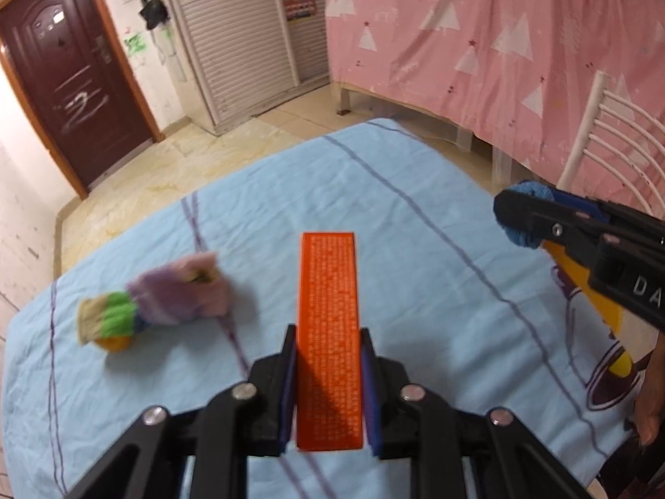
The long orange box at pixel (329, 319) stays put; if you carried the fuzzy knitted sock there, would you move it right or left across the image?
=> right
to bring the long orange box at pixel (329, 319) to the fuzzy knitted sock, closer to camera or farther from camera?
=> farther
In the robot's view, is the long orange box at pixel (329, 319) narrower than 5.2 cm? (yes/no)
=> yes
